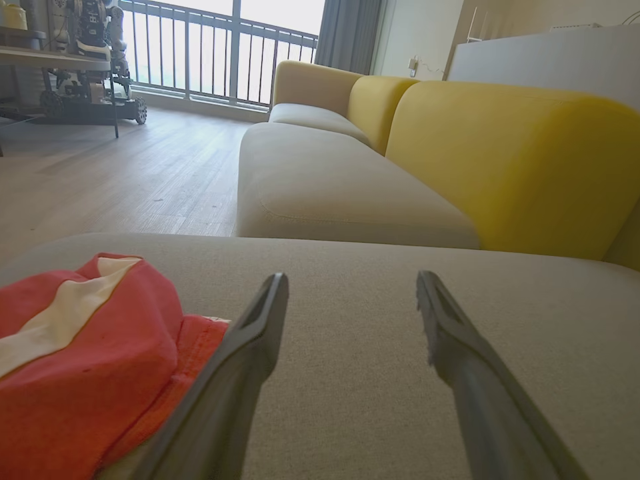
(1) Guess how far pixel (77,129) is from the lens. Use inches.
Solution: Its depth is about 85 in.
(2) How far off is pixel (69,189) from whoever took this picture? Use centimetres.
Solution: Maybe 138 cm.
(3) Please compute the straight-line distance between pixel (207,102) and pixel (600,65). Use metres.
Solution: I'd say 3.26 m.
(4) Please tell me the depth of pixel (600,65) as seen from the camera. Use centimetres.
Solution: Close to 82 cm.
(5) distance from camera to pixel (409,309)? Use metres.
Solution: That's 0.35 m.
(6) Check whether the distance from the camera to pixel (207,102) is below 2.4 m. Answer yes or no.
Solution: no
